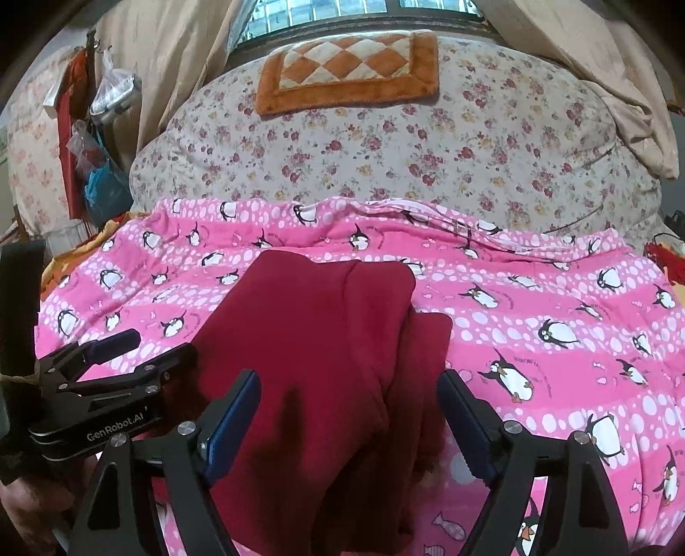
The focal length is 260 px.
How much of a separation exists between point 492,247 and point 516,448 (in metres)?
0.423

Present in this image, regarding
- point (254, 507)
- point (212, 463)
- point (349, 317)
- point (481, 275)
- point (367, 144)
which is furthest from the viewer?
point (367, 144)

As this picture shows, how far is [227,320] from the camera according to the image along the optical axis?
20.8 cm

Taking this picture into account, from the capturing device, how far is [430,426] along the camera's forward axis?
0.159 metres

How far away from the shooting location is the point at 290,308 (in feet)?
0.703

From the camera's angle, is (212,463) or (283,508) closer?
(212,463)

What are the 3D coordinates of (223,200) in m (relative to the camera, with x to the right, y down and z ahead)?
(-0.267, -0.227, 0.511)

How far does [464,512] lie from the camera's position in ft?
0.380

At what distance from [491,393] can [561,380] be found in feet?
0.278

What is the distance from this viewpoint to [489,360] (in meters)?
0.213

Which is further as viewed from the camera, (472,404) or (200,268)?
(200,268)

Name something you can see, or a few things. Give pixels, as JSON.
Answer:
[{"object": "barred window", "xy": [342, 10]}, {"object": "orange checkered mat", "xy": [349, 71]}]

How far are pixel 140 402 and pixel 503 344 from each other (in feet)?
0.967

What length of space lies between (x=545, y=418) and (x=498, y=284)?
0.228 meters

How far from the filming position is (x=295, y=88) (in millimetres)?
426

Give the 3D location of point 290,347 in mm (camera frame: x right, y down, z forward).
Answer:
(-37, 31, 179)

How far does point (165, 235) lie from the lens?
0.509 meters

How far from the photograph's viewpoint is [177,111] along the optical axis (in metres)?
0.523
